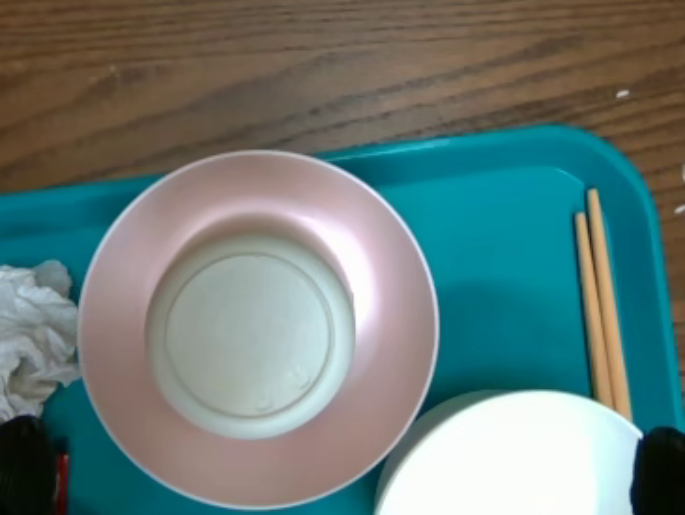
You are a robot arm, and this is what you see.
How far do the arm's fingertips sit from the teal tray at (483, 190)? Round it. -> 0.18 m
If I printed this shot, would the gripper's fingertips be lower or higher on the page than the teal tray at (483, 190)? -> lower
